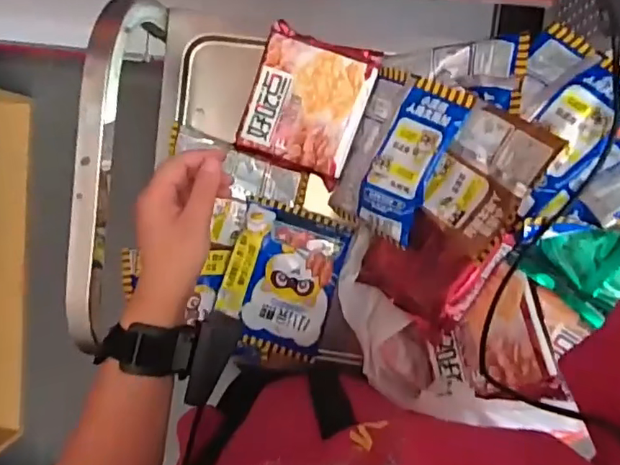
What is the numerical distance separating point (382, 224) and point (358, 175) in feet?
0.204

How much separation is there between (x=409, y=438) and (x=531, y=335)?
216 mm

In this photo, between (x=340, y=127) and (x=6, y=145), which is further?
(x=6, y=145)

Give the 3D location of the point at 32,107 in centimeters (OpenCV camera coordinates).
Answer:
(-65.6, -29.6, 127.7)

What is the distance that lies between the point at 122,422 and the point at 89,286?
16.4cm

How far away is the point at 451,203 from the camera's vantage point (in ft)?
1.714

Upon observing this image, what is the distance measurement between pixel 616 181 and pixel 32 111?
1245 mm

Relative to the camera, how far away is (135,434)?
403 millimetres

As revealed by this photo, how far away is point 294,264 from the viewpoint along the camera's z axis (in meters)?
0.602

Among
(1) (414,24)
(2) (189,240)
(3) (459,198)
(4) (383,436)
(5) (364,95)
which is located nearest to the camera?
(4) (383,436)

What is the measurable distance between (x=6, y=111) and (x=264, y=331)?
3.275ft

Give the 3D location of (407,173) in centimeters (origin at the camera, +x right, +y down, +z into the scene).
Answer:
(9.3, -5.7, 52.4)

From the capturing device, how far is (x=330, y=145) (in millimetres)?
579

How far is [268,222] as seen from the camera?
23.62 inches

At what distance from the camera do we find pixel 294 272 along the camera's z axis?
60.3 cm

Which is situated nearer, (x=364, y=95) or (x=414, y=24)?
(x=364, y=95)

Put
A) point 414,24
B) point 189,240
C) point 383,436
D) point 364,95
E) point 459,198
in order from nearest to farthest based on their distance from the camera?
point 383,436 → point 189,240 → point 459,198 → point 364,95 → point 414,24

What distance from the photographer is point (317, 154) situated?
1.905 feet

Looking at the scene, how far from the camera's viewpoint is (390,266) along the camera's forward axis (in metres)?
0.574

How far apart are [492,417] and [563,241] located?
0.184 metres

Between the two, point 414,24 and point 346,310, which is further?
point 414,24

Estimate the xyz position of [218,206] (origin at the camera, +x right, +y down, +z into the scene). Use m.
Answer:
(-0.103, -0.030, 0.614)

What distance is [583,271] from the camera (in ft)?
1.653
